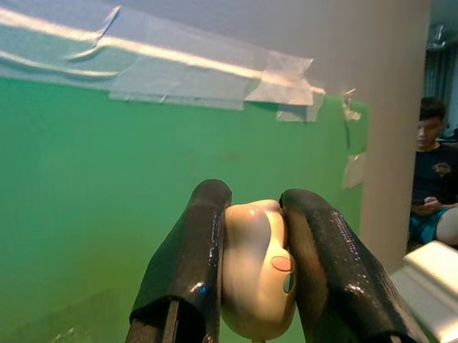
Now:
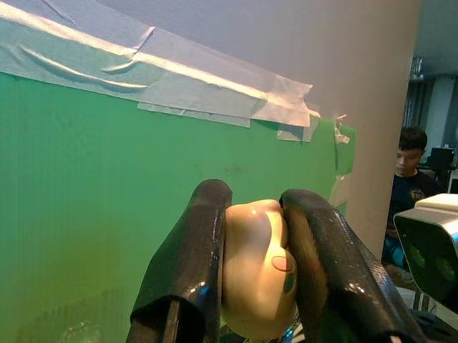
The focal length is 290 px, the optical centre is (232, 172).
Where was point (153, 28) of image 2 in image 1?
[119, 7]
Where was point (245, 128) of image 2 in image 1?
[239, 112]
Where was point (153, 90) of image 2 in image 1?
[126, 77]
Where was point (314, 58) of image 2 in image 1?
[313, 29]
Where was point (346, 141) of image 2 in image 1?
[357, 117]
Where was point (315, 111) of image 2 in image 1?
[319, 87]
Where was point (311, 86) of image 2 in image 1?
[312, 60]
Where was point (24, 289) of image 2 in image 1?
out of view
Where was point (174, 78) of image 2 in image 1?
[149, 62]
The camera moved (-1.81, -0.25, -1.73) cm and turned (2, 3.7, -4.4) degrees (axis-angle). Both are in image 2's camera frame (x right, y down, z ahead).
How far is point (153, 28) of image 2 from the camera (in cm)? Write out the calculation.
Same point in image 1: (119, 7)
Lens distortion: small
Without the rotation = (119, 7) rotated by (-2, -3.7, 4.4) degrees = (112, 7)
Parallax in x = 112 - 153 = -41 px
Pixels from centre = 112 - 232 = -120 px
Depth = (focal length * move right - pixels from centre * move ahead) / parallax = (290 * (-1.81) - (-120) * (-1.73)) / (-41) = (-524.9 - 207.6) / (-41) = -732.5 / (-41) = 17.9 cm
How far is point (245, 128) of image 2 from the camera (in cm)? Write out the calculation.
Same point in image 1: (239, 112)
Lens distortion: small
Without the rotation = (239, 112) rotated by (-2, -3.7, 4.4) degrees = (224, 122)
Parallax in x = 224 - 245 = -21 px
Pixels from centre = 224 - 232 = -8 px
Depth = (focal length * move right - pixels from centre * move ahead) / parallax = (290 * (-1.81) - (-8) * (-1.73)) / (-21) = (-524.9 - 13.84) / (-21) = -538.74 / (-21) = 25.7 cm
